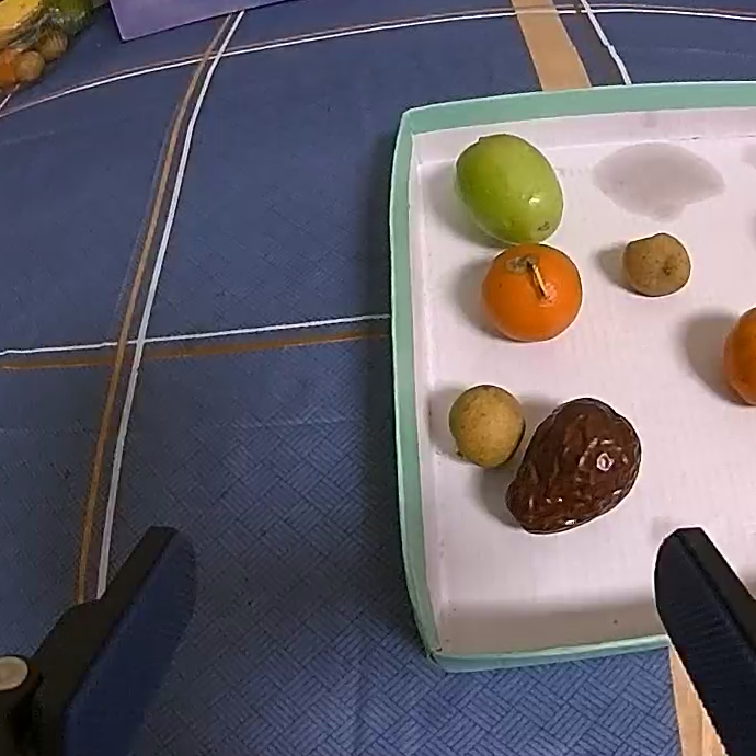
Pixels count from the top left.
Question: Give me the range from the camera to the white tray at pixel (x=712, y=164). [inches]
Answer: Looks like 11.2 inches.

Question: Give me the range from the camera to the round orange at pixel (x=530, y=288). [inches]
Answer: Looks like 8.9 inches.

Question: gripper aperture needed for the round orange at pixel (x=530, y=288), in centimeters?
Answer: Around 3.4 centimeters across.

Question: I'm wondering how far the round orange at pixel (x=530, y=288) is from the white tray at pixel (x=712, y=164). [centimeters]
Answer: Around 13.3 centimeters.

